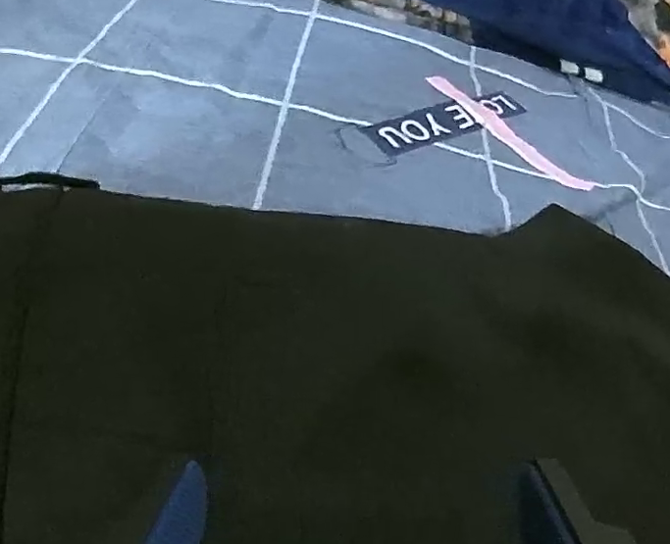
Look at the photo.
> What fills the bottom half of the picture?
A large piece of dark cloth
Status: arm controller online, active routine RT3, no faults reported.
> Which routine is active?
The active routine is RT3.
> Depth comparison between the surface at (x=200, y=20) and the surface at (x=18, y=332): which is farther?
The surface at (x=200, y=20)
> Is it the surface at (x=176, y=27) or the point at (x=357, y=331) that's farther from the camera?
The surface at (x=176, y=27)
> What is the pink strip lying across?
The dark label with white lettering
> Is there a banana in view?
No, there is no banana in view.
> ok so the surface at (x=333, y=452) and the point at (x=121, y=84), which one is further away from the camera in this shot
The point at (x=121, y=84)
